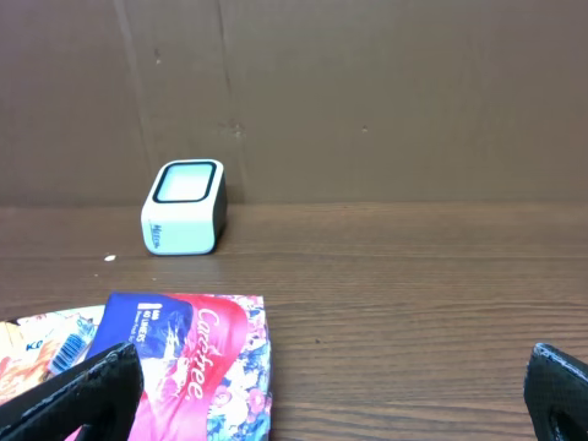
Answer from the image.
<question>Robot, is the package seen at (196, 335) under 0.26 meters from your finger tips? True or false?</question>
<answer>true</answer>
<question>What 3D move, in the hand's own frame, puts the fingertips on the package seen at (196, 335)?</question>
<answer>0.094 meters to the left, then 0.116 meters down, then 0.143 meters forward</answer>
